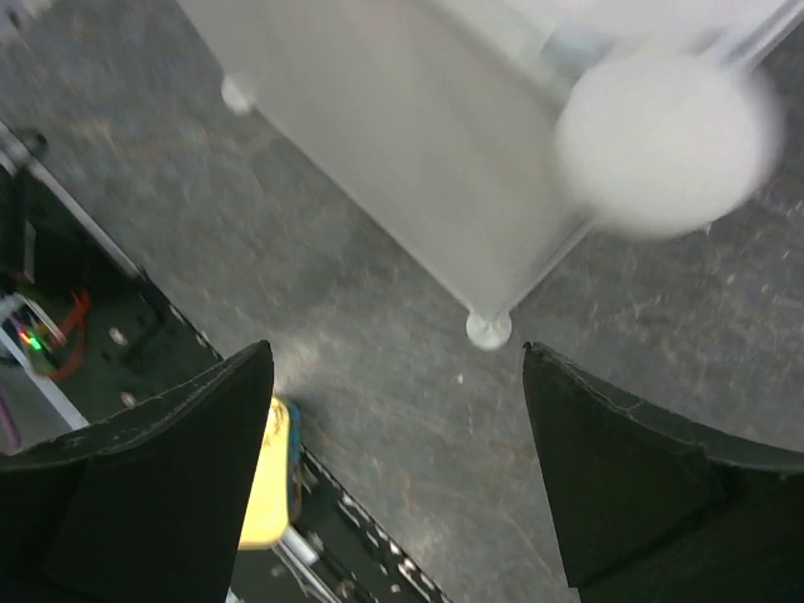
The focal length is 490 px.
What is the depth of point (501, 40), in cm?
10.0
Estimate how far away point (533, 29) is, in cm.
9.5
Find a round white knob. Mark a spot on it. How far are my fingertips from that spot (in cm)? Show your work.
Where the fingertips would meet: at (395, 358), depth: about 14.9 cm
Round white knob: at (668, 138), depth: about 8.5 cm
Ahead = object depth - fingertip depth = 8.5 - 14.9 = -6.4 cm
Right of the fingertips: about 4.8 cm
Down from the fingertips: about -4.6 cm
Distance = sqrt(ahead^2 + right^2 + down^2) = sqrt((-6.4)^2 + 4.8^2 + (-4.6)^2) = 9.2 cm
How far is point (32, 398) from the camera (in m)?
0.413
